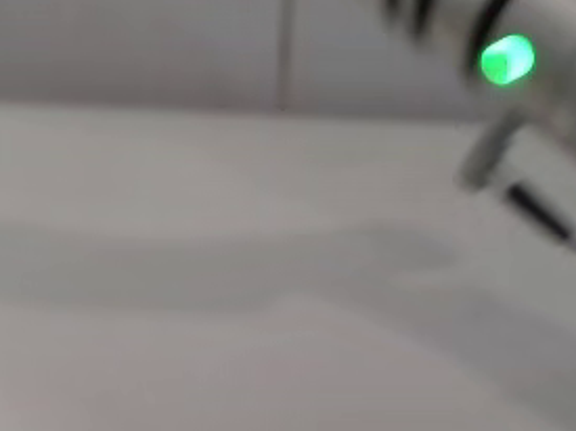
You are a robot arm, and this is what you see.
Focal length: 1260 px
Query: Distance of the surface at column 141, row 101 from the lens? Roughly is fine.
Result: 786 millimetres
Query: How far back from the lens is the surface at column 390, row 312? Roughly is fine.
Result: 577 millimetres
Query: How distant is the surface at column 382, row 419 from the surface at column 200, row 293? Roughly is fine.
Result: 121 millimetres
